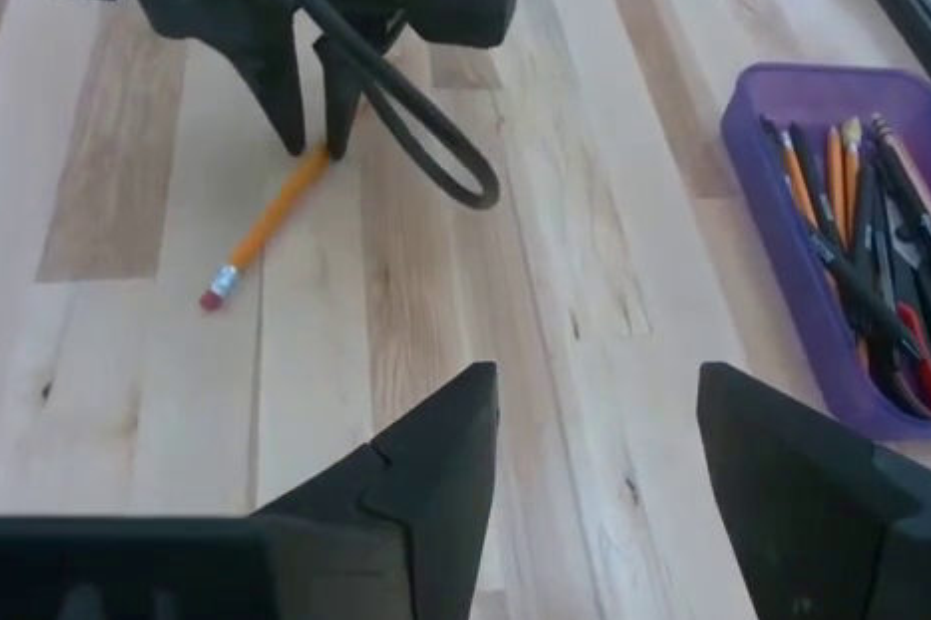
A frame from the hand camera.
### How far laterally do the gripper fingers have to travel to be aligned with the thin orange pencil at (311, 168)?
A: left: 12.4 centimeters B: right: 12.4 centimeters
A

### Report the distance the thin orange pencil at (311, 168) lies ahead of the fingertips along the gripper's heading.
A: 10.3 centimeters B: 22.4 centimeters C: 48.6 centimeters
B

